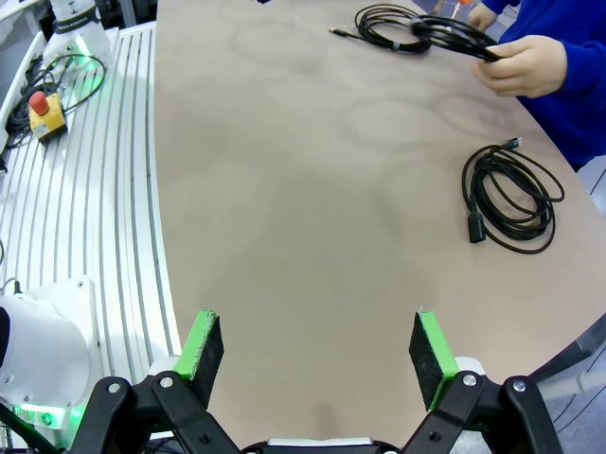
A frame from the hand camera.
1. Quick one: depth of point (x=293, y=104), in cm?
approx. 42.8 cm
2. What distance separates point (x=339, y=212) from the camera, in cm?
approx. 34.9 cm
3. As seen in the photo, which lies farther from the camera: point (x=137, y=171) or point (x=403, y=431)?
point (x=137, y=171)
